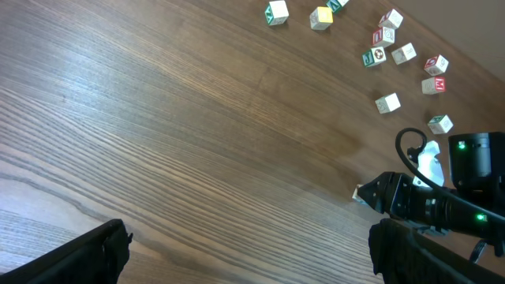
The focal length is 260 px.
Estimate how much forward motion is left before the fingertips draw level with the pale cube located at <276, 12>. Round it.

about 44 cm

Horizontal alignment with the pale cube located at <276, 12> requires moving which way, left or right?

right

